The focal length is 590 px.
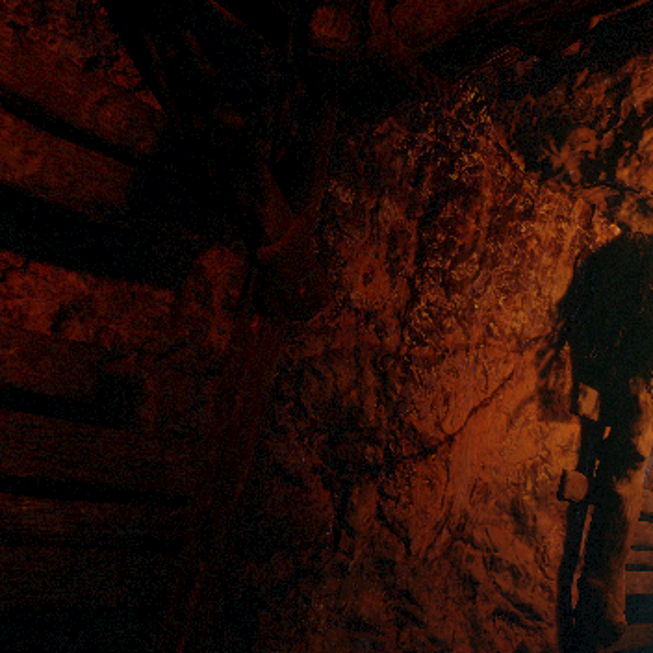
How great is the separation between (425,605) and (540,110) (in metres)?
3.46

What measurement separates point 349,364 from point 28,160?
6.31 feet

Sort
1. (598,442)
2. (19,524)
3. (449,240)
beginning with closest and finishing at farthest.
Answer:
(19,524) < (449,240) < (598,442)

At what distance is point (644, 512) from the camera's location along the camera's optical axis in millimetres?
5341

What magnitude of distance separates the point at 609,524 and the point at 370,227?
3.06 meters

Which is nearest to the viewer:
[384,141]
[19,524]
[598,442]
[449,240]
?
[19,524]

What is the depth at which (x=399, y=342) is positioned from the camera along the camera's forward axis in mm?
3786

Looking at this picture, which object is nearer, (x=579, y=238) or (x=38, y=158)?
(x=38, y=158)

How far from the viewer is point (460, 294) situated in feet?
13.6

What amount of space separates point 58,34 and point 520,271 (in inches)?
127

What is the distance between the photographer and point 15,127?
2.30 m

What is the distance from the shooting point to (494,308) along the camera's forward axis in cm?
447

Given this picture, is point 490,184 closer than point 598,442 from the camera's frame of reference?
Yes

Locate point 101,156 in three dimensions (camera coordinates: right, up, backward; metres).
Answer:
(-0.84, 0.61, -2.47)

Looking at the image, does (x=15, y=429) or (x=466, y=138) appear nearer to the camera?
(x=15, y=429)

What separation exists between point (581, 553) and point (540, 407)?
1505 mm

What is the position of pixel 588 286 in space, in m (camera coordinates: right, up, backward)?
(2.25, 0.31, -5.00)

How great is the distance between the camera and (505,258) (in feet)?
14.7

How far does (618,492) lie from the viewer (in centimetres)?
446

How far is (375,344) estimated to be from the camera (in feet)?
12.1

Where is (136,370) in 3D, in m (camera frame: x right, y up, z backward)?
(-0.82, -0.21, -2.68)

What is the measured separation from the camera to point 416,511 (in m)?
3.71

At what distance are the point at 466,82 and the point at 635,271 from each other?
2.20 meters
